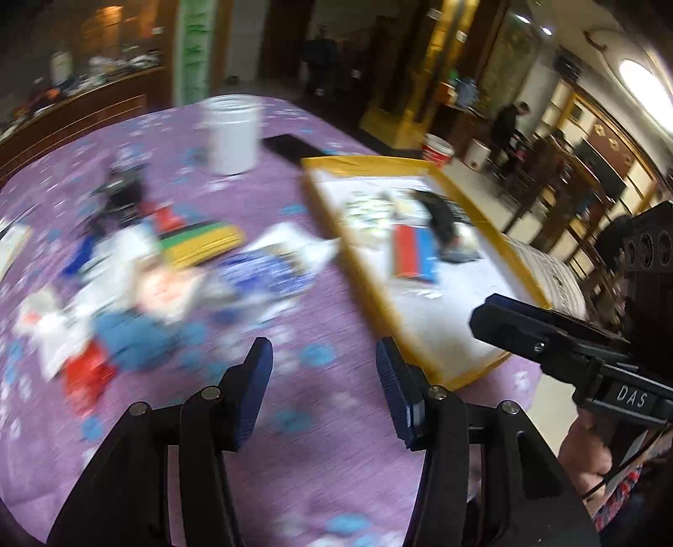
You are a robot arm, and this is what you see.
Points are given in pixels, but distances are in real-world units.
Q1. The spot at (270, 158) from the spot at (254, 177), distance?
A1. Roughly 0.07 meters.

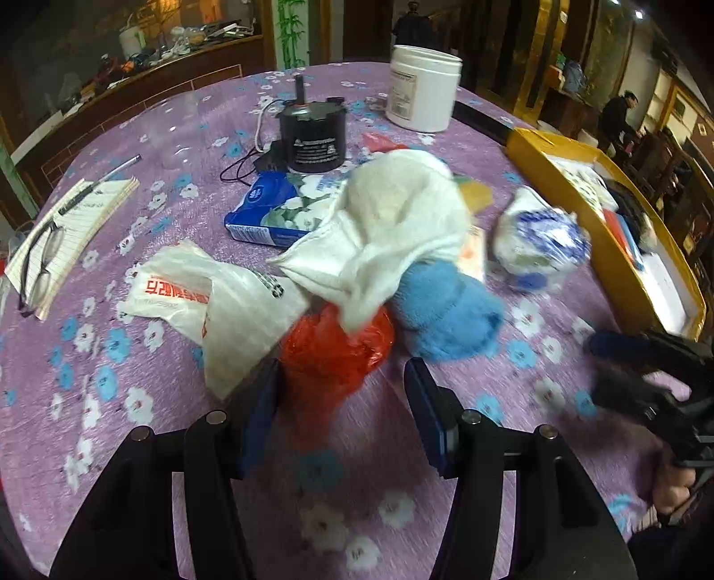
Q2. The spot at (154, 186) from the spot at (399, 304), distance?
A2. Roughly 0.28 meters.

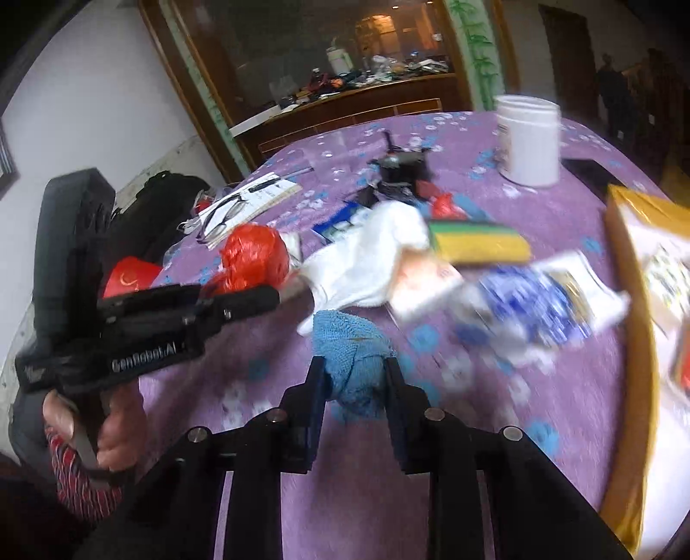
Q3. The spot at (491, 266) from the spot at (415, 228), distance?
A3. Roughly 0.08 meters.

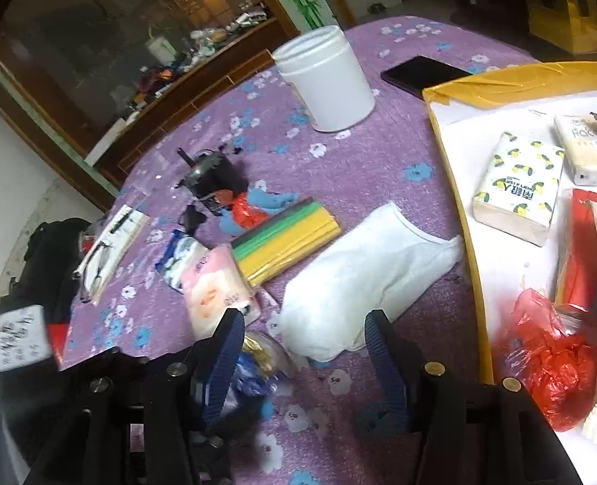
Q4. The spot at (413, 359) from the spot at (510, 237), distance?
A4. Roughly 0.12 meters.

